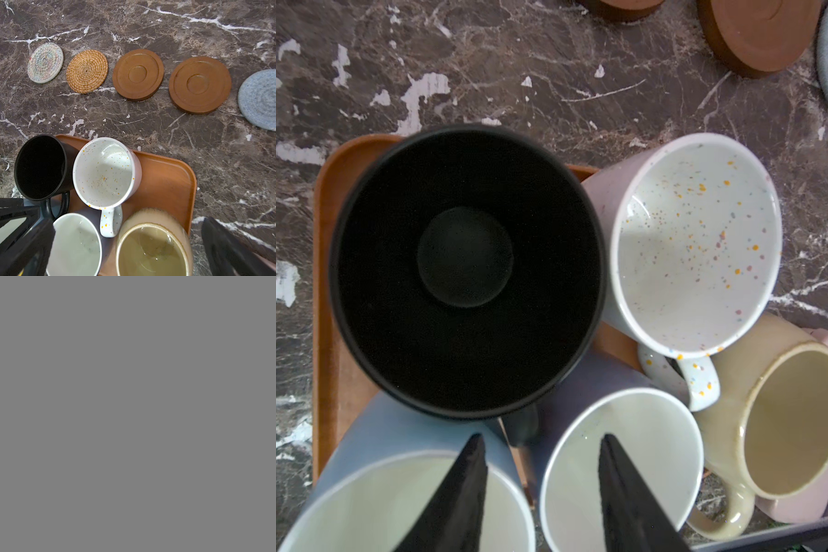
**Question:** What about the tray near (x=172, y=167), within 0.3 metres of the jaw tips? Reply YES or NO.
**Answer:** YES.

